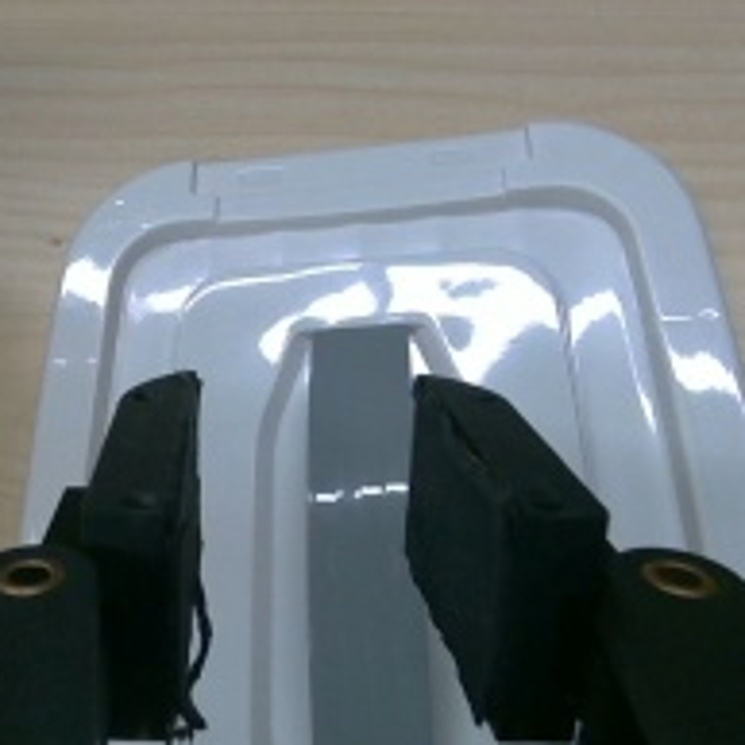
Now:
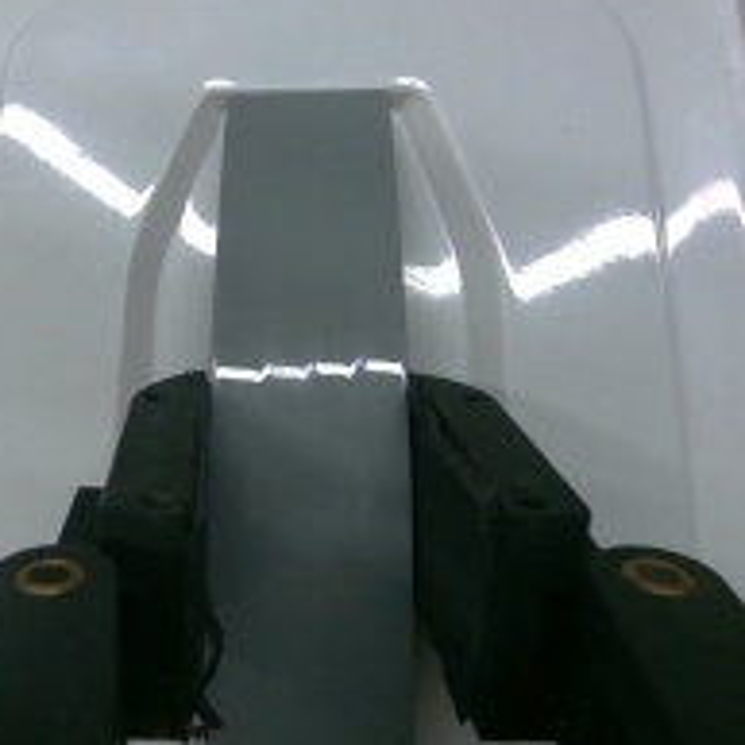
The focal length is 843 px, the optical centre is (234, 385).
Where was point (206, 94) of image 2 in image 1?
[298, 332]
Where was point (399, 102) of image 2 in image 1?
[414, 330]
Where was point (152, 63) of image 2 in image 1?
[265, 313]
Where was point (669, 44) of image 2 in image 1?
[581, 283]
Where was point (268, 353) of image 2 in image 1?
[338, 481]
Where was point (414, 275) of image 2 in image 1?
hidden
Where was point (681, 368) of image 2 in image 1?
[595, 485]
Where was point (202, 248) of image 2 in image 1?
[300, 424]
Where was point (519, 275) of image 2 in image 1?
hidden
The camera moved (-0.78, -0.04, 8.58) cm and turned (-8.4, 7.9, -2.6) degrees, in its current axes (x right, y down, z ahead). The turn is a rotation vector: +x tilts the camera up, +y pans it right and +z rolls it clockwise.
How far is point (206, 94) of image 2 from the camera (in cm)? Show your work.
Same point in image 1: (298, 332)
Lens distortion: small
Without the rotation = (298, 332) rotated by (8.4, -7.9, 2.6) degrees = (187, 206)
Parallax in y = 206 − 94 = 112 px
Pixels from centre = 206 − 385 = -179 px
Depth = (focal length × move down − pixels from centre × move ahead) ÷ parallax = (843 × (-0.04) − (-179) × 8.58) ÷ 112 = (-33.72 − (-1535.82)) ÷ 112 = 1502.1 ÷ 112 = 13.4 cm
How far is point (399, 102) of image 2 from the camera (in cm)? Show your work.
Same point in image 1: (414, 330)
Lens distortion: small
Without the rotation = (414, 330) rotated by (8.4, -7.9, 2.6) degrees = (302, 212)
Parallax in y = 212 − 102 = 110 px
Pixels from centre = 212 − 385 = -173 px
Depth = (focal length × move down − pixels from centre × move ahead) ÷ parallax = (843 × (-0.04) − (-173) × 8.58) ÷ 110 = (-33.72 − (-1484.34)) ÷ 110 = 1450.62 ÷ 110 = 13.2 cm
